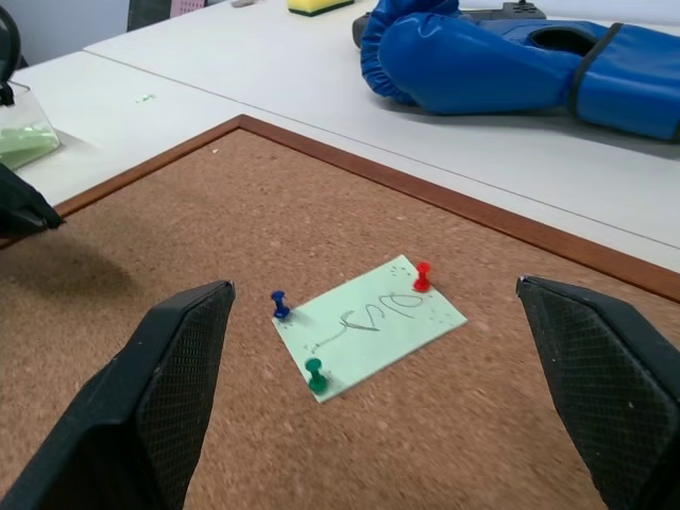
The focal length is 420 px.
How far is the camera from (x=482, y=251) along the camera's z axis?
0.224m

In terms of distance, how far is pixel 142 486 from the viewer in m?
0.060

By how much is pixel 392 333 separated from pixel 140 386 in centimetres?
14.1

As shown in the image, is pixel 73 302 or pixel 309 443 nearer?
pixel 309 443

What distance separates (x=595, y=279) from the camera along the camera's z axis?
0.204m

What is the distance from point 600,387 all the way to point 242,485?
0.409ft

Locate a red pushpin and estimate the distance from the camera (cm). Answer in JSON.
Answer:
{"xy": [422, 276], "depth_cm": 20.2}

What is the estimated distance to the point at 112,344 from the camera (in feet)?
0.654

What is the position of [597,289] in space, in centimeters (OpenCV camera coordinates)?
(12.7, 1.6, 19.9)

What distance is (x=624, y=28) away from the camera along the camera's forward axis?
324mm

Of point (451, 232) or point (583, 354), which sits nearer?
point (583, 354)

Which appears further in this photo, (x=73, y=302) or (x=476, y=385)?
(x=73, y=302)

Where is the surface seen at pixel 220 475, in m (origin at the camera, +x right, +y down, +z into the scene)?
(-0.042, 0.080, 0.150)

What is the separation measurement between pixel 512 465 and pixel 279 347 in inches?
4.07

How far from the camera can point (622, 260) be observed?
0.212 metres

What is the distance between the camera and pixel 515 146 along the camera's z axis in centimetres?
31.9

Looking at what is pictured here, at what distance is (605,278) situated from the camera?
0.204m

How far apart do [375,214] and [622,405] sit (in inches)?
7.78
